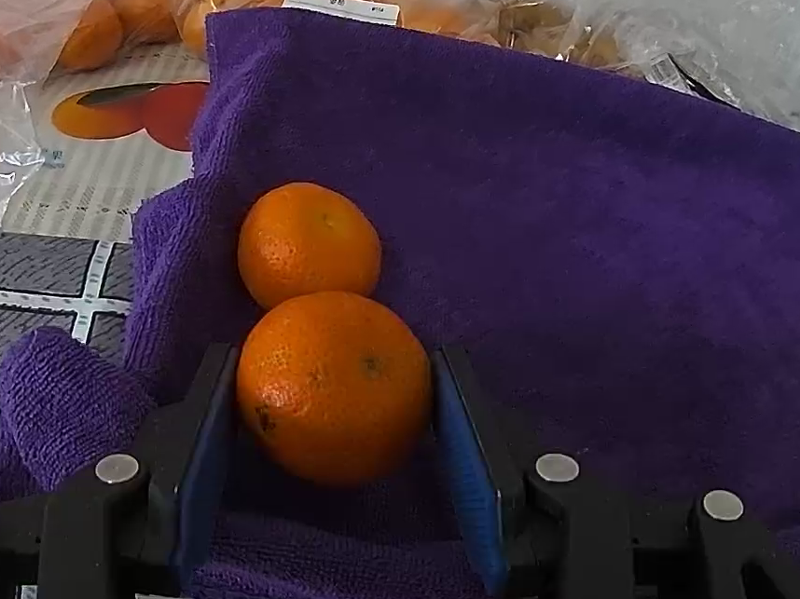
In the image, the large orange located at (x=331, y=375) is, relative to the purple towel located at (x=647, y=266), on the left.
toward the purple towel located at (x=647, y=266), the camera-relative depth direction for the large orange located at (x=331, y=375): farther
